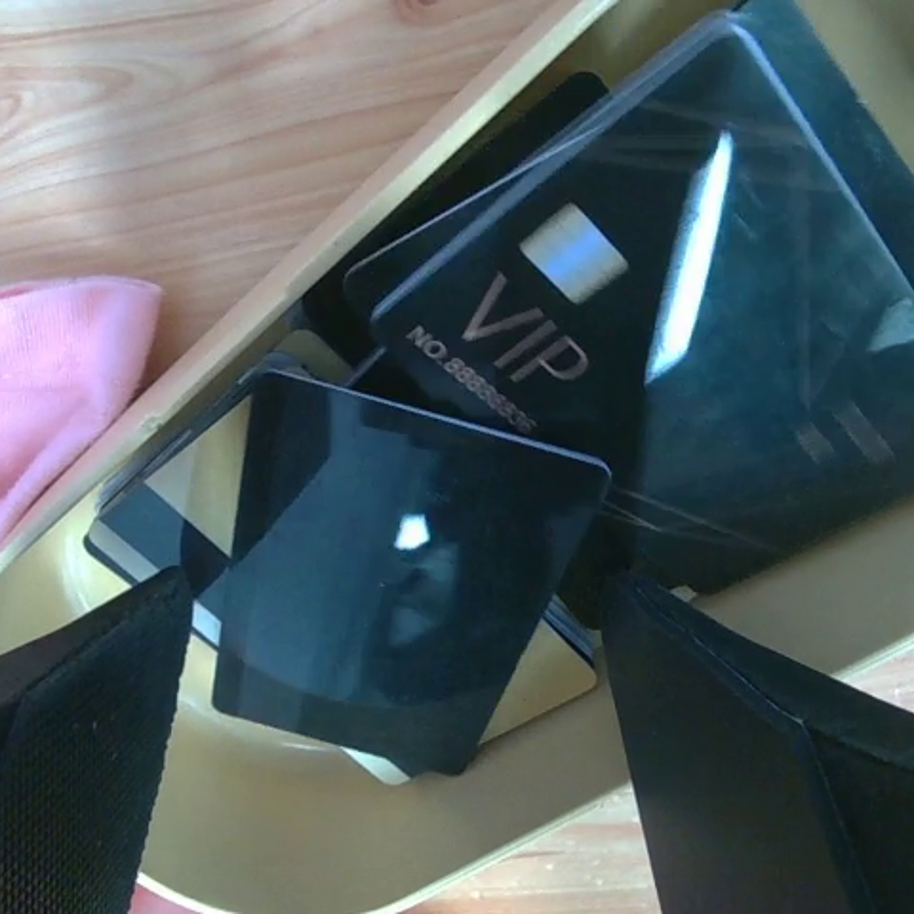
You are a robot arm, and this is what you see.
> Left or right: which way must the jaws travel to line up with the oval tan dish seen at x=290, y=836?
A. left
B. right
A. left
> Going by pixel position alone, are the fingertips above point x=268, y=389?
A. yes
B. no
B. no
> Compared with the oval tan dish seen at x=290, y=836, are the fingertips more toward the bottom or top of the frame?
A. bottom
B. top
B. top
